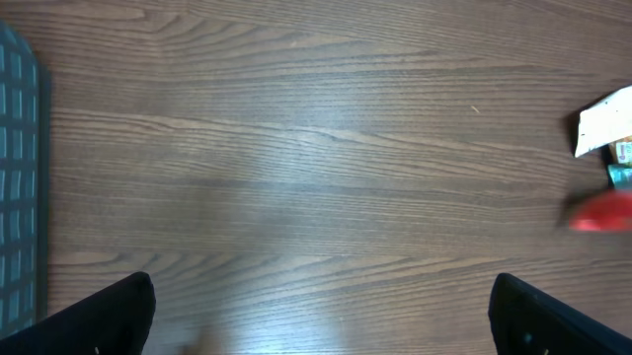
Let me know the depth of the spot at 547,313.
2.7 in.
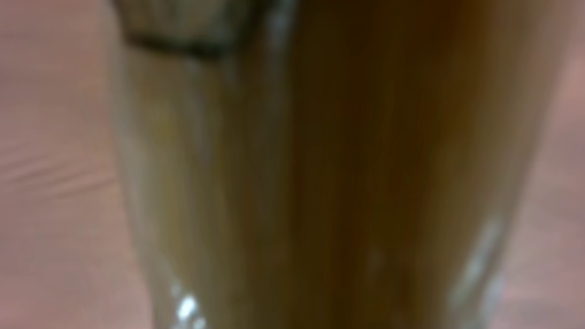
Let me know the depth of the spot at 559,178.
12.5 in.
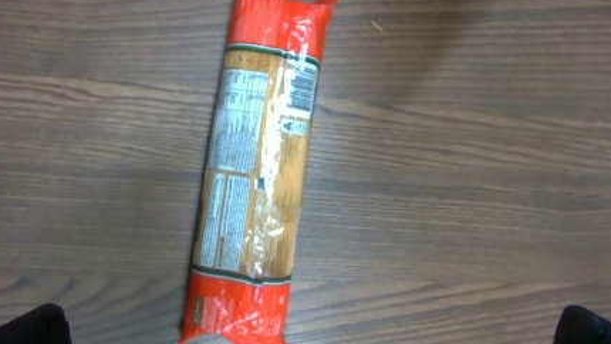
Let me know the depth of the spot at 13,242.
14.4 in.
